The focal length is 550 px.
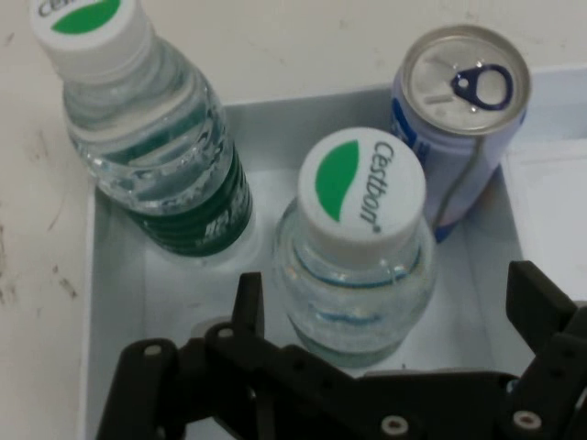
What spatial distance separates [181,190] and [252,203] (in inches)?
3.59

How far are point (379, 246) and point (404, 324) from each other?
59 mm

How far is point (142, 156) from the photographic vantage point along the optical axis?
0.199 m

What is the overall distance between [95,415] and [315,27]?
0.279m

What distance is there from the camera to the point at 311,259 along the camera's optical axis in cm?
15.7

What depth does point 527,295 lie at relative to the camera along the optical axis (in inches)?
6.59

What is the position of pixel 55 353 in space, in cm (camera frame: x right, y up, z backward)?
(-13.3, -7.5, -31.2)

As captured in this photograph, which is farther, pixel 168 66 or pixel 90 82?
pixel 168 66

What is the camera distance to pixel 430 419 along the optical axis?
0.102m

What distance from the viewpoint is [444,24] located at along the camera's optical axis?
37.9 cm

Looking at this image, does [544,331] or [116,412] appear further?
[544,331]

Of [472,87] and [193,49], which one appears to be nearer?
[472,87]

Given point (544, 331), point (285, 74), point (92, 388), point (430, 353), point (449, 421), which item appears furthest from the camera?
point (285, 74)

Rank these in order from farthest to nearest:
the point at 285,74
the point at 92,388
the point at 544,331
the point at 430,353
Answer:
1. the point at 285,74
2. the point at 430,353
3. the point at 92,388
4. the point at 544,331

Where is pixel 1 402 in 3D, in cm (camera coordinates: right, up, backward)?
(-15.9, -10.0, -30.4)

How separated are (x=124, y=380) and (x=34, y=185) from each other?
0.271 meters

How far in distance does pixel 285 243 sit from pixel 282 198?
165 millimetres

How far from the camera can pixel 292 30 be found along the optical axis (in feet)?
1.258

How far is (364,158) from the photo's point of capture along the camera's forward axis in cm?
13.7

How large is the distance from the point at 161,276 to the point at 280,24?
19.3 centimetres

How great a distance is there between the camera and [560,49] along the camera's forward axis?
36.8 cm

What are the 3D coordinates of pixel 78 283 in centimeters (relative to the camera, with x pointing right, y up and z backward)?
(-12.5, -3.8, -32.5)

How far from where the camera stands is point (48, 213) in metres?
0.342
